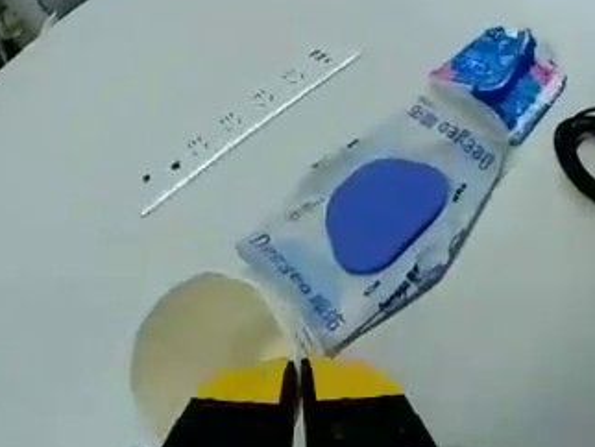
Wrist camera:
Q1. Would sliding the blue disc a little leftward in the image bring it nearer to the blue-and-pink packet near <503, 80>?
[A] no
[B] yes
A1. [A]

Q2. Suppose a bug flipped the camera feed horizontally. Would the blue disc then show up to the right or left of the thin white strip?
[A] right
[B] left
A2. [B]

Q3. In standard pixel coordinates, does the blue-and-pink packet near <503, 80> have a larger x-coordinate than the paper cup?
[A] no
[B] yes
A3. [B]

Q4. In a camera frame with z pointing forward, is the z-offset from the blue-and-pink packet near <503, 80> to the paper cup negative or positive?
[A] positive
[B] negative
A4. [B]

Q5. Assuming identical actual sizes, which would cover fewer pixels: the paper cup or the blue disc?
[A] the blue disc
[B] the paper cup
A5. [A]

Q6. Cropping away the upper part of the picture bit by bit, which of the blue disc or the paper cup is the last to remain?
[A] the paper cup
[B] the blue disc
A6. [A]

